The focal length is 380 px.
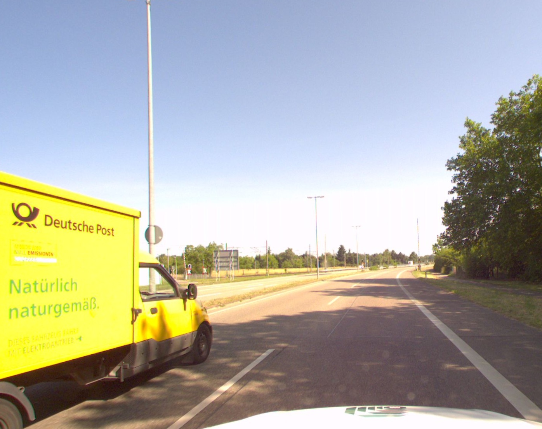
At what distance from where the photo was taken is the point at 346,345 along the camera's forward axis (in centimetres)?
673

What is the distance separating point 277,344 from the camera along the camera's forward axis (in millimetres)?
7328

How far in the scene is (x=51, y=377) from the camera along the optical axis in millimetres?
3894

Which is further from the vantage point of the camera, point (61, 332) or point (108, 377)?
point (108, 377)

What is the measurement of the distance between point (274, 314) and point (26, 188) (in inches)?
368

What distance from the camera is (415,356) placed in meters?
5.56

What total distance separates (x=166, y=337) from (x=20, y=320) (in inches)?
86.5

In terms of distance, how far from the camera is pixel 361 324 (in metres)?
9.12

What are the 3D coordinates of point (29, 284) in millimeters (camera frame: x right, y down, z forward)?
(-1798, 575, 3523)

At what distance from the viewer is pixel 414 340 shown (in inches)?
265

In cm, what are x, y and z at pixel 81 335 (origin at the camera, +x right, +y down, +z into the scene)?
(-167, 114, 400)

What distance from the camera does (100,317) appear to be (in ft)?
14.2

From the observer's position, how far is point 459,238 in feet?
97.1

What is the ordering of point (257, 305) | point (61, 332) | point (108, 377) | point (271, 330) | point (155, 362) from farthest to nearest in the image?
1. point (257, 305)
2. point (271, 330)
3. point (155, 362)
4. point (108, 377)
5. point (61, 332)

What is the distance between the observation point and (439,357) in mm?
5397

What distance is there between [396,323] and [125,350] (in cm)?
661

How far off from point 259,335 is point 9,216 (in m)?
5.94

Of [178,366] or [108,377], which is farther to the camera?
[178,366]

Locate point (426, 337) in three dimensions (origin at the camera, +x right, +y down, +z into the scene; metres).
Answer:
(3.21, 2.48, 7.04)

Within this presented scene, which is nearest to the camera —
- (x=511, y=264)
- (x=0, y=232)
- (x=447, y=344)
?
(x=0, y=232)

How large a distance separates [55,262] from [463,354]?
5.52m

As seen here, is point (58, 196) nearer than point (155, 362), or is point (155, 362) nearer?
point (58, 196)

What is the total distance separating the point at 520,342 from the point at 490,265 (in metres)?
40.0
